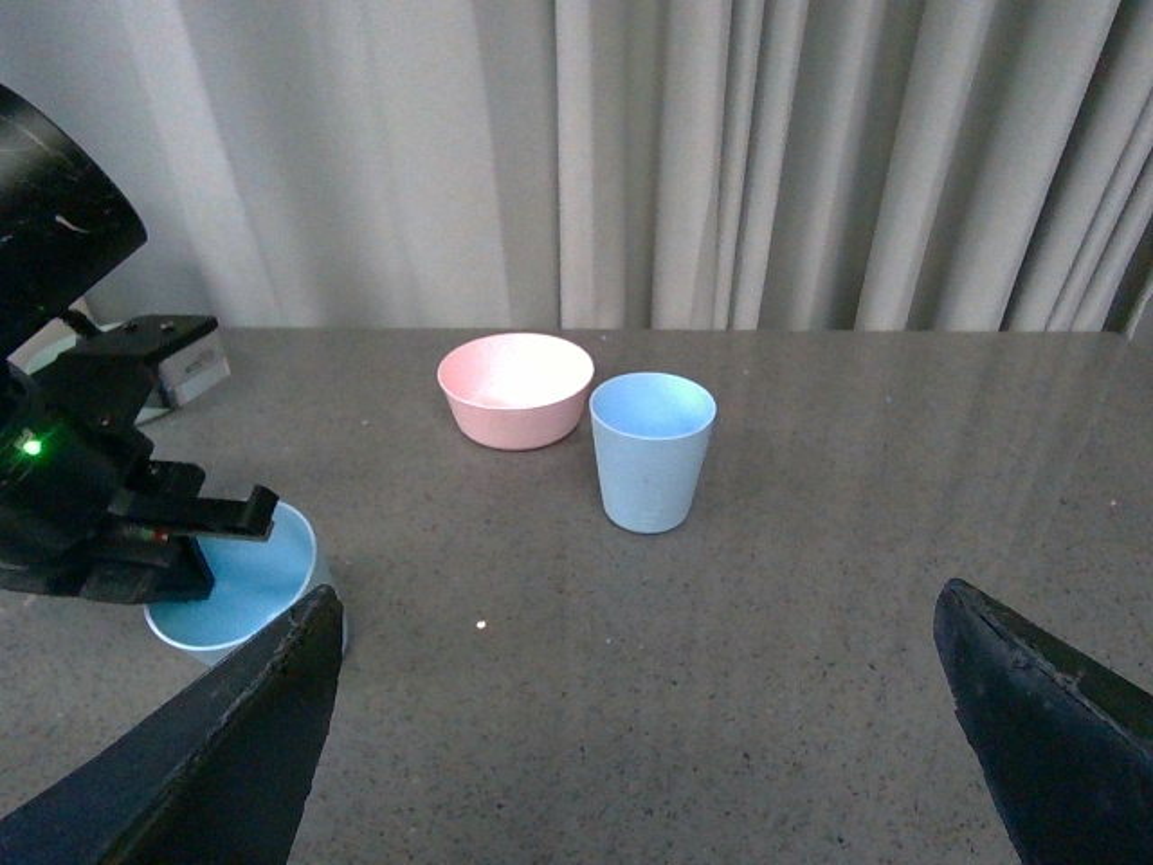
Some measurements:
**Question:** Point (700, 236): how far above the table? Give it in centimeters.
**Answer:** 10.7

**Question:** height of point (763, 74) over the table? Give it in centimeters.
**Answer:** 24.3

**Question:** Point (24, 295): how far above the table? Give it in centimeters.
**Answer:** 22.9

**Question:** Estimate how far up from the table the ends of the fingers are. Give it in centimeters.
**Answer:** 23.2

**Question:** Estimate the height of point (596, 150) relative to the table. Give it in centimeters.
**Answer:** 18.2

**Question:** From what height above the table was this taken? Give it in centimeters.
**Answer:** 30.5

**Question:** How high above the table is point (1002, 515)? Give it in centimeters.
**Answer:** 0.0

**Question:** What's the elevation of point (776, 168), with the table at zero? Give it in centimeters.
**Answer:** 16.7

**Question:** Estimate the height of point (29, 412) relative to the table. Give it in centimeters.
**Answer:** 18.8

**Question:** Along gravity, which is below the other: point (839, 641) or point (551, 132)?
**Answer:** point (839, 641)

